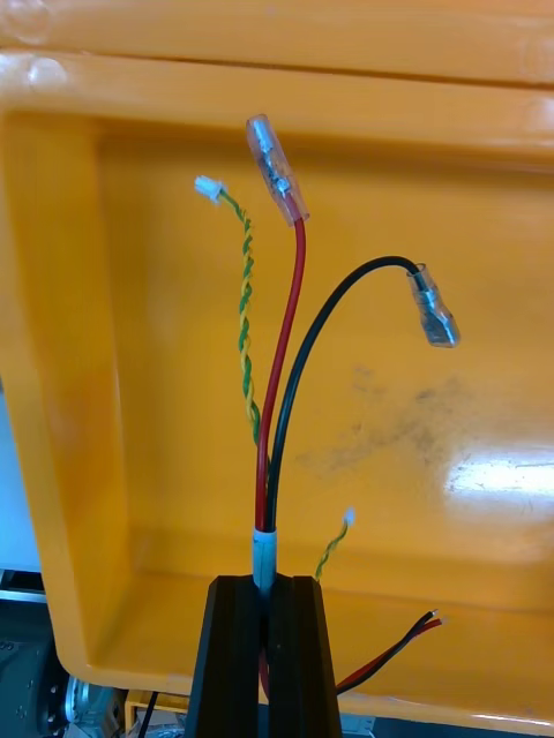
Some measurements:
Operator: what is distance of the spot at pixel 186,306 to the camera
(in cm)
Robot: 22.2 cm.
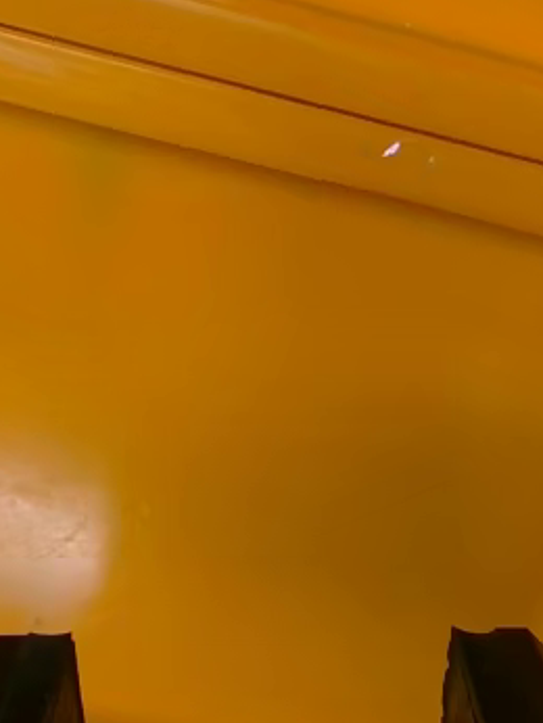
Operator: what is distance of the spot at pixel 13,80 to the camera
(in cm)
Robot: 17.0 cm.
